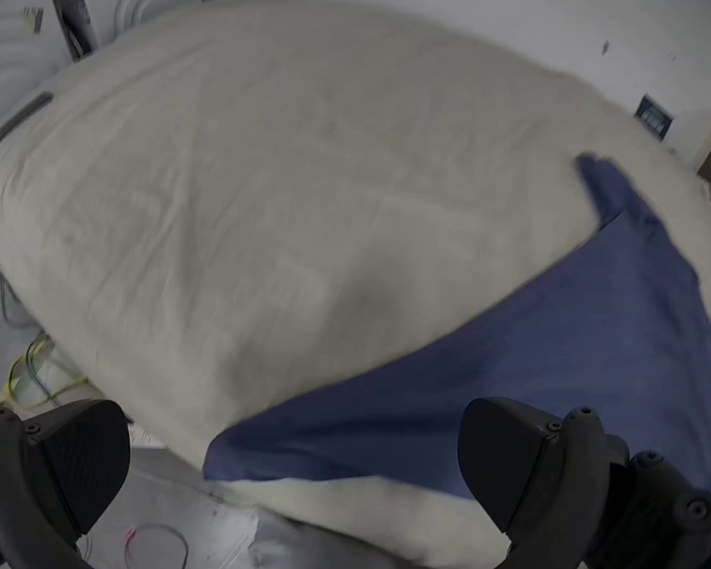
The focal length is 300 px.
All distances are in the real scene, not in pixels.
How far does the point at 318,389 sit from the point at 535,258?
0.224 metres

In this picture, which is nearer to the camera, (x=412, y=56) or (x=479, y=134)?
(x=479, y=134)

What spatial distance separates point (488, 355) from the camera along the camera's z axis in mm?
204

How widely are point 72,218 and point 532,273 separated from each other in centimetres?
44.2

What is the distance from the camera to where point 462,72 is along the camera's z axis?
1.502ft

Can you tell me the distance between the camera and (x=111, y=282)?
0.604ft

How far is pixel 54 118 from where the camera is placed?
0.897 feet

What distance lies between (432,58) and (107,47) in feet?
2.733

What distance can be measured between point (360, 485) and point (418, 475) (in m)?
0.035

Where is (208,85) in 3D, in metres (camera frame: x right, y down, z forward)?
(-0.198, -0.283, 0.329)

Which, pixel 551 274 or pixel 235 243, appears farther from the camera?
pixel 551 274

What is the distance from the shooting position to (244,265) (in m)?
0.209

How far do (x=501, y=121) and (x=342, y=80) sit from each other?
23.9cm

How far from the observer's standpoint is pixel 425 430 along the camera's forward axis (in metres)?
0.173

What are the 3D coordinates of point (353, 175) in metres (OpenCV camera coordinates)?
(0.000, -0.100, 0.268)

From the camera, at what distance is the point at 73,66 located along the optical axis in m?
0.380

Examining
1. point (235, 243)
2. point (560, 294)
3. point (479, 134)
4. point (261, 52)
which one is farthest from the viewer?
point (261, 52)

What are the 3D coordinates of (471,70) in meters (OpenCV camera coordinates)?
(0.252, -0.407, 0.475)

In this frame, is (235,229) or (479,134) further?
(479,134)

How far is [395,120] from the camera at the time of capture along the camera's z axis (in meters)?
0.327

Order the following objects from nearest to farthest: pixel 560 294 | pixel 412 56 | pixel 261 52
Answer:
pixel 560 294, pixel 261 52, pixel 412 56

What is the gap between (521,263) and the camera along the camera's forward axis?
0.251 metres

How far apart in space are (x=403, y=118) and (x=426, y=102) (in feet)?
0.227
